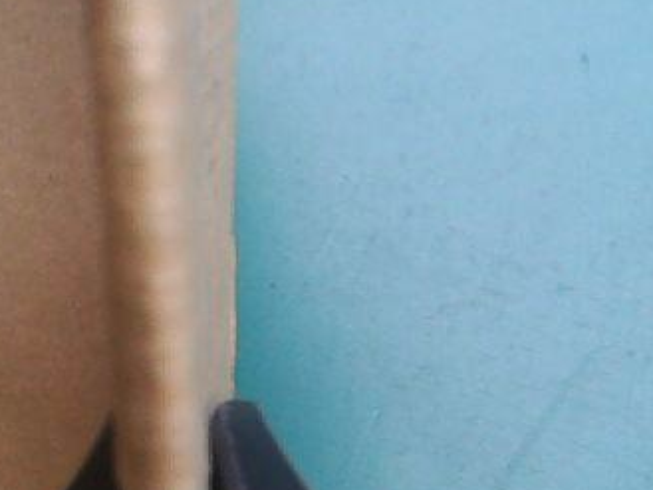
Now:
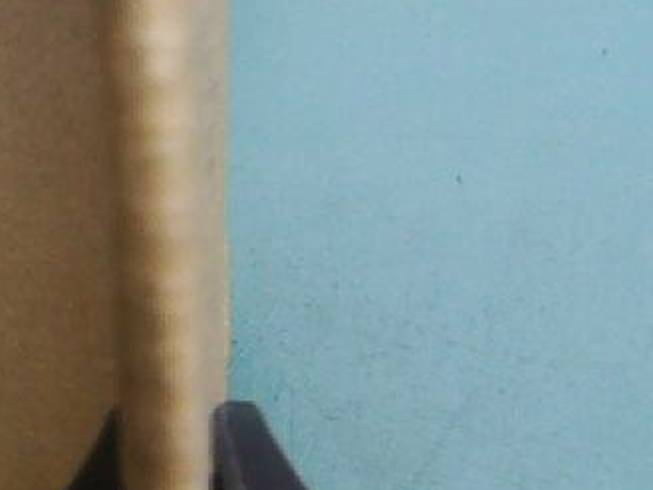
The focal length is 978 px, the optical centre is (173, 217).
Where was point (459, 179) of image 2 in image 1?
[584, 62]
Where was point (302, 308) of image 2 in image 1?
[364, 242]
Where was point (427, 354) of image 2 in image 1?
[531, 302]
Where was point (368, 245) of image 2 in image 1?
[455, 155]
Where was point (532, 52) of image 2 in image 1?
out of view
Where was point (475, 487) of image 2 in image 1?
[588, 476]
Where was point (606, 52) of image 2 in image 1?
out of view
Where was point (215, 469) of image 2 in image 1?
on the gripper
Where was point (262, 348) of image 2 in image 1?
[311, 295]
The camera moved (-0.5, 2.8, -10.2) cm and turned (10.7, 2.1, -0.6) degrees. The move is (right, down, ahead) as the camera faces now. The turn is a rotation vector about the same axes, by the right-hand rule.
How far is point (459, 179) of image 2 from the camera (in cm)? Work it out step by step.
Match in image 1: (584, 62)
Lens distortion: small
With the camera's turn undone = (584, 62) rotated by (-10.7, -2.1, 0.6) degrees = (539, 251)
Parallax in x = 539 - 459 = 80 px
Pixels from centre = 539 - 173 = 366 px
Depth = (focal length × move right - pixels from centre × move ahead) / parallax = (978 × (-0.5) - 366 × (-10.2)) / 80 = (-489 - (-3733.2)) / 80 = 3244.2 / 80 = 40.6 cm
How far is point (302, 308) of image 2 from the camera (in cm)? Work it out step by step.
Match in image 1: (364, 242)
Lens distortion: small
With the camera's turn undone = (364, 242) rotated by (-10.7, -2.1, 0.6) degrees = (330, 429)
Parallax in y = 429 - 308 = 121 px
Pixels from centre = 429 - 217 = 212 px
Depth = (focal length × move down - pixels from centre × move ahead) / parallax = (978 × 2.8 - 212 × (-10.2)) / 121 = (2738.4 - (-2162.4)) / 121 = 4900.8 / 121 = 40.5 cm
